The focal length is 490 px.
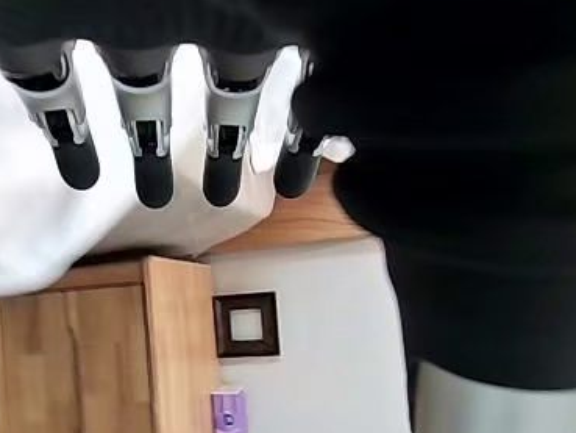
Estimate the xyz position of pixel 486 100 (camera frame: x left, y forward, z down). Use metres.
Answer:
(-0.020, 0.057, -0.011)

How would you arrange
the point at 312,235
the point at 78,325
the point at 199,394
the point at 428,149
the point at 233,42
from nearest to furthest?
1. the point at 428,149
2. the point at 233,42
3. the point at 78,325
4. the point at 199,394
5. the point at 312,235

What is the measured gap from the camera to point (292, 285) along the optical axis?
104.1cm

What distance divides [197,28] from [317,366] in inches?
39.24

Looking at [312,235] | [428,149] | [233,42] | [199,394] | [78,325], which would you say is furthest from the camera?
[312,235]

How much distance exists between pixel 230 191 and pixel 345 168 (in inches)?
4.69

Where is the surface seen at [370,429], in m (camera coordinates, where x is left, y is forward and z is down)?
(-0.172, 0.979, 0.436)

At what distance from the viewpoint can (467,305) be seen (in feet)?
0.230

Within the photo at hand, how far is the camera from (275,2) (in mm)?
64

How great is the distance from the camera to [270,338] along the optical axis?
1.029m

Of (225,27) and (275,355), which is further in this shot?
(275,355)

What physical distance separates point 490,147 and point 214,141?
11.9cm

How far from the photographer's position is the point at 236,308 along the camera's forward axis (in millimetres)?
1049

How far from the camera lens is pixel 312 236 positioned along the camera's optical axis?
39.53 inches

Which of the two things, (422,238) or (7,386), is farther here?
(7,386)

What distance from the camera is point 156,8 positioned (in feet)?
0.245

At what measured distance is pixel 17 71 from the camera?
0.107 meters

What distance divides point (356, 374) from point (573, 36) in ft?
3.318

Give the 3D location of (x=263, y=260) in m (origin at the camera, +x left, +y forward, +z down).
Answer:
(0.054, 1.058, 0.094)

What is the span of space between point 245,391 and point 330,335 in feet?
0.739

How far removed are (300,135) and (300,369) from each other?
3.008ft

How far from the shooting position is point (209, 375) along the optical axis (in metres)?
0.957

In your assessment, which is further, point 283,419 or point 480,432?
point 283,419
